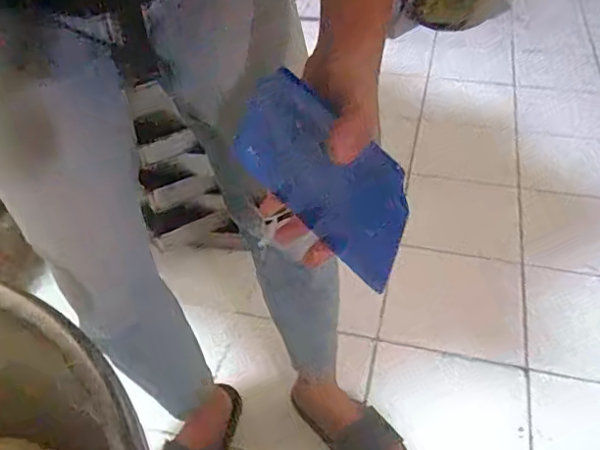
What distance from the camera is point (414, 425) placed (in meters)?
1.142

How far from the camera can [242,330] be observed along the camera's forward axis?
1.174 m

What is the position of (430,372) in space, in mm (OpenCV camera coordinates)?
(270, 303, 1163)

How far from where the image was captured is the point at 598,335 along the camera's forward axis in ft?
4.154

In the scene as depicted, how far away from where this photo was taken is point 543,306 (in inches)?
53.60

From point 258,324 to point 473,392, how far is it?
44.7cm

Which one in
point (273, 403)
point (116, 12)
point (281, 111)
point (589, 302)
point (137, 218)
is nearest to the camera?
point (281, 111)

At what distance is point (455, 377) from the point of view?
3.710ft

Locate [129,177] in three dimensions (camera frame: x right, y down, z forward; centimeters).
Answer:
(-20.4, -5.6, 67.1)

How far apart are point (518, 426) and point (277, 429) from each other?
0.438m

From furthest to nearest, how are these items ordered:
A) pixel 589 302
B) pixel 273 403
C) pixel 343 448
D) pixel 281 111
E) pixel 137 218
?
pixel 589 302 > pixel 273 403 > pixel 343 448 > pixel 137 218 > pixel 281 111

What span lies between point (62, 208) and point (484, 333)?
3.424ft

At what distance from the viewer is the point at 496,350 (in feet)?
4.240

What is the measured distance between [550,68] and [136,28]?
2193 millimetres

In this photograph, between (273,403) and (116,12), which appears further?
(273,403)

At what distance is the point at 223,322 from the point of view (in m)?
1.186

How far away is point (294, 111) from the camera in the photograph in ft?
1.263

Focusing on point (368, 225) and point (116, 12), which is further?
point (116, 12)

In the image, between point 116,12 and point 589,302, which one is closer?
point 116,12

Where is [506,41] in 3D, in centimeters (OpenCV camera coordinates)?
(87.2, -77.6, 237.9)

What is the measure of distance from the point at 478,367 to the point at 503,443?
143 mm

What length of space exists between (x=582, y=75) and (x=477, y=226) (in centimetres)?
100.0

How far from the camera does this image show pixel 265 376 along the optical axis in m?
1.121
